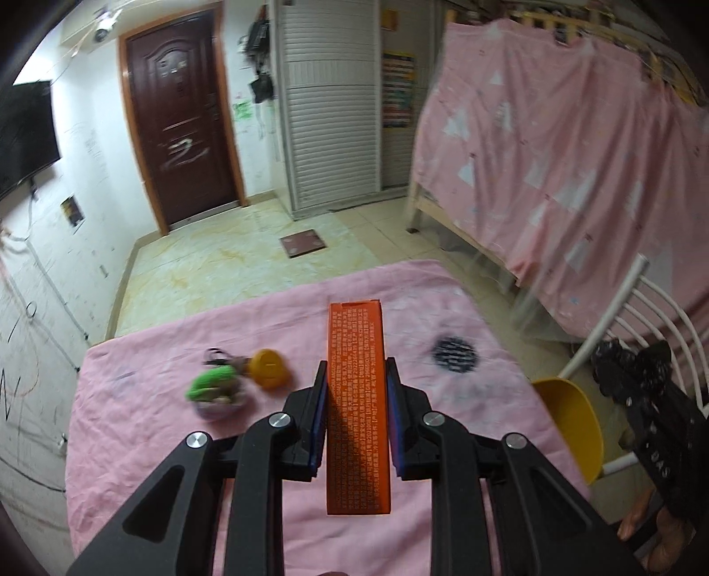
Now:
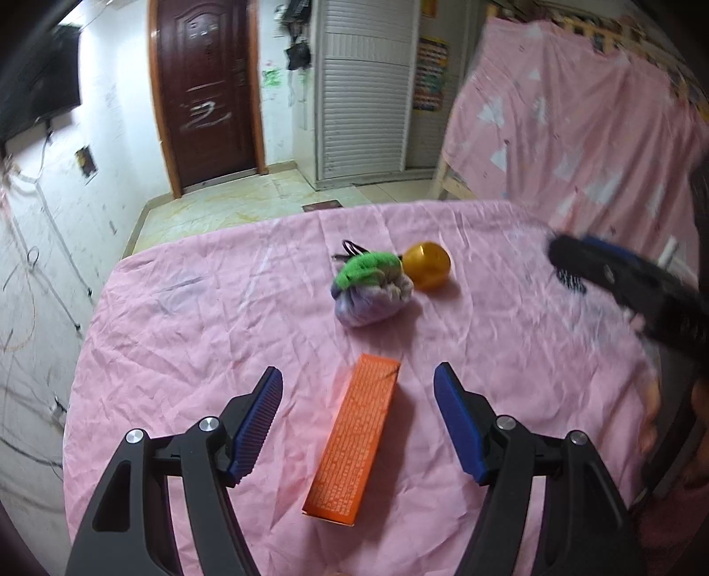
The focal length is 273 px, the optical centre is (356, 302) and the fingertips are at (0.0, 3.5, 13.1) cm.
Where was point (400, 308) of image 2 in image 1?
[235, 410]
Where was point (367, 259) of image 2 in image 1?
[202, 380]
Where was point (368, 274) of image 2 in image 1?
[200, 393]
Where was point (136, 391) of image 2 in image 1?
[101, 449]
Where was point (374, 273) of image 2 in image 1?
[205, 391]
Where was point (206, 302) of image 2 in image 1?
[135, 393]
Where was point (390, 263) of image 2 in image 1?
[223, 379]
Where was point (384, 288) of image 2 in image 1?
[213, 401]
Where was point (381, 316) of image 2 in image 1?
[222, 416]
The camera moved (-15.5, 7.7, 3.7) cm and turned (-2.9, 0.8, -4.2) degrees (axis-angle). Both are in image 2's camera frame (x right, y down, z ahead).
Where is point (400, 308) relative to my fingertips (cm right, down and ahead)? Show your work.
Same point in image 1: (235, 410)
Lens distortion: too large to triangulate
Depth ≈ 18.7 cm
Right of the camera = (x - centre x) · depth / focal length = (400 - 356) · 18.7 / 273 = 3.0 cm
Down from the camera = (y - centre y) · depth / focal length = (308 - 302) · 18.7 / 273 = 0.4 cm
From the fingertips = (right, down, depth) - fingertips = (3.0, 0.4, 18.7) - (0.0, 3.5, 13.1) = (3.0, -3.1, 5.6) cm
Between the fingers? no
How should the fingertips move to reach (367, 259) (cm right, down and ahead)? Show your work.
Same point in image 1: (202, 380)
Lens distortion: too large to triangulate
Depth ≈ 17.9 cm
Right of the camera = (x - centre x) · depth / focal length = (367 - 356) · 17.9 / 273 = 0.7 cm
Down from the camera = (y - centre y) · depth / focal length = (259 - 302) · 17.9 / 273 = -2.8 cm
From the fingertips = (right, down, depth) - fingertips = (0.7, -2.8, 17.9) - (0.0, 3.5, 13.1) = (0.7, -6.3, 4.8) cm
Between the fingers? no
